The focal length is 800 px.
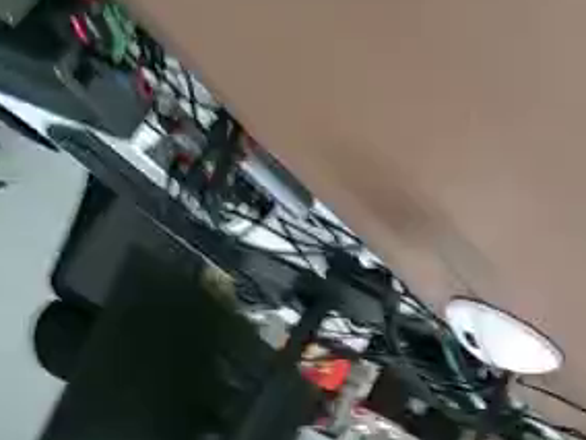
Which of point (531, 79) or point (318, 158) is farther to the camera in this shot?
point (318, 158)

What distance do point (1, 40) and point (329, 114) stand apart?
1.034ft

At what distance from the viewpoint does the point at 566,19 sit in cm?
36.4

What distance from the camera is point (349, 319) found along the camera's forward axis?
111.4cm

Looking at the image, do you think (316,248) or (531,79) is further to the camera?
(316,248)

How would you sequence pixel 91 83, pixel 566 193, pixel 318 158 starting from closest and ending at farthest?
pixel 566 193 → pixel 318 158 → pixel 91 83

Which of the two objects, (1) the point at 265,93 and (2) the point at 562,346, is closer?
(1) the point at 265,93

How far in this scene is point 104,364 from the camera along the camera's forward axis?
95.3cm

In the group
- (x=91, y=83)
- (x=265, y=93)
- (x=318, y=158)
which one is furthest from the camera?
(x=91, y=83)

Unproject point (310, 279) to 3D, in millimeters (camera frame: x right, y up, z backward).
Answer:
(25, -81, -1072)

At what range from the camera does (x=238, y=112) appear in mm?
716

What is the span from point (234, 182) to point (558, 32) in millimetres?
470

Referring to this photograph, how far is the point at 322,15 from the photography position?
0.490m

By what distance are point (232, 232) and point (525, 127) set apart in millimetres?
649

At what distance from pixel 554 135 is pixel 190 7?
0.272 metres

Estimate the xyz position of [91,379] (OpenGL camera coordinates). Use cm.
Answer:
(-22.8, -18.4, -94.5)

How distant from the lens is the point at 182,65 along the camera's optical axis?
0.688m

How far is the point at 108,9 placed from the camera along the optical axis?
67.5 centimetres

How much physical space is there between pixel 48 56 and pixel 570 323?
1.717 feet

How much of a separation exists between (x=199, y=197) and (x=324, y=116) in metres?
0.225

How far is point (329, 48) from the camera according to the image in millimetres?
522

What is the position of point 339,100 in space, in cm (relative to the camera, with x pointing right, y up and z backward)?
(3.4, 8.4, -57.7)

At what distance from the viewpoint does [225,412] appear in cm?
110.2
